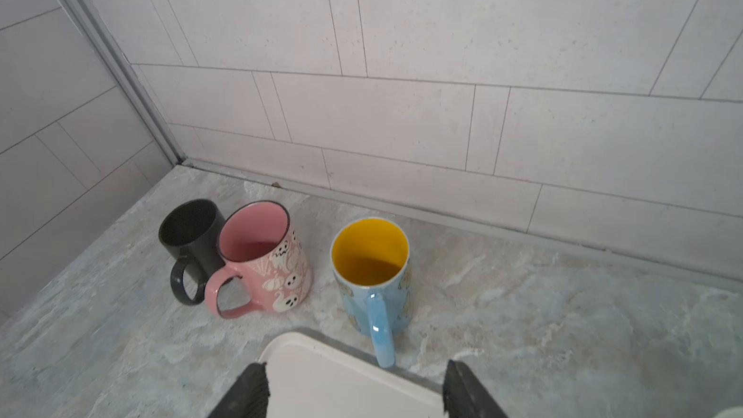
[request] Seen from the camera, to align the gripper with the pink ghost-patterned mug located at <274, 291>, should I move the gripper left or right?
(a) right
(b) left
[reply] b
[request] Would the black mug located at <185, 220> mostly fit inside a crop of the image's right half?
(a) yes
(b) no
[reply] b
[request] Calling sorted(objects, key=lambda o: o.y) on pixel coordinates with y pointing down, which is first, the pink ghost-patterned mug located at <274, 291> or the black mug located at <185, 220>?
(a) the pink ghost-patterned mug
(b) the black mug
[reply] b
